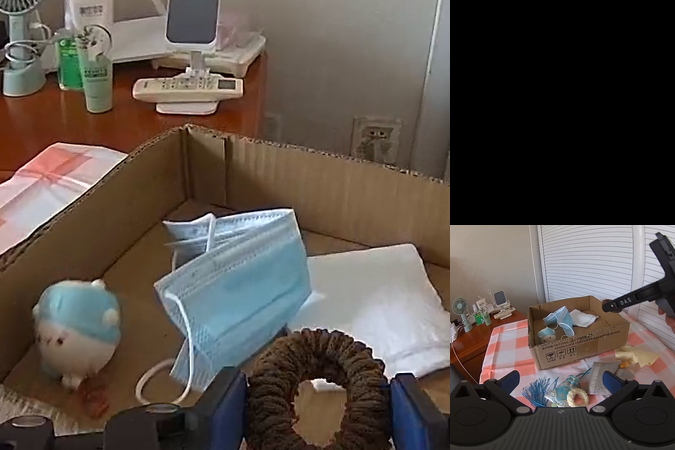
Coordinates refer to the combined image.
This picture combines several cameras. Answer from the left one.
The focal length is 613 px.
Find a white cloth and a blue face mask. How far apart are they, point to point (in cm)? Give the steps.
White cloth: at (389, 313), depth: about 34.4 cm
Blue face mask: at (242, 293), depth: about 31.8 cm
Offset across the image: about 8.1 cm
Depth offset = 34.4 - 31.8 = 2.6 cm
Straight-line distance = sqrt(offset across the image^2 + depth offset^2) = sqrt(8.1^2 + 2.6^2) = 8.5 cm
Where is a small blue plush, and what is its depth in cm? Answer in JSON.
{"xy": [76, 330], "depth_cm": 27.6}
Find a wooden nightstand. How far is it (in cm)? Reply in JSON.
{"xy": [78, 125], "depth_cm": 67.5}
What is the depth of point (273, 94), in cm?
100.9
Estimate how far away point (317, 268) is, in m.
0.377
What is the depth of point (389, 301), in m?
0.351
